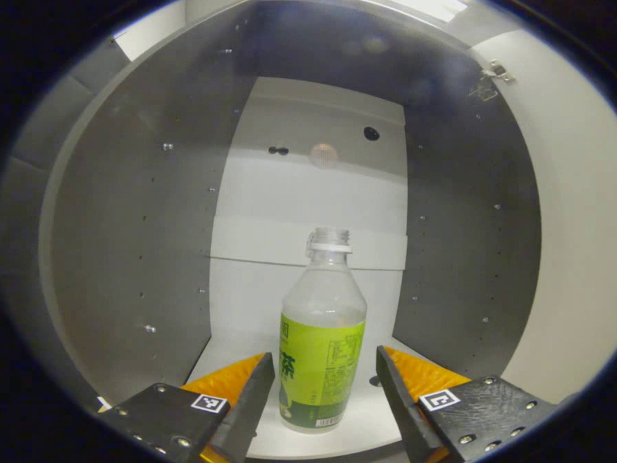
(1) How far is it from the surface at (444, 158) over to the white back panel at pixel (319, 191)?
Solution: 23.9 cm
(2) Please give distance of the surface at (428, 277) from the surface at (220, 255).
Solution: 35.9 cm
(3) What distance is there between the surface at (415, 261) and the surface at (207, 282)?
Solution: 37.6 cm
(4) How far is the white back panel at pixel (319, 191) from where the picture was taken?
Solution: 38.7 cm
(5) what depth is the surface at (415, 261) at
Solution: 37.6 cm
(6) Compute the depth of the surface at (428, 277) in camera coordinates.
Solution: 33.2 cm
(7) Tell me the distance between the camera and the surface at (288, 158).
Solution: 38.2 cm
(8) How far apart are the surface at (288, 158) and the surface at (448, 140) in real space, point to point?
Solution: 29.7 cm
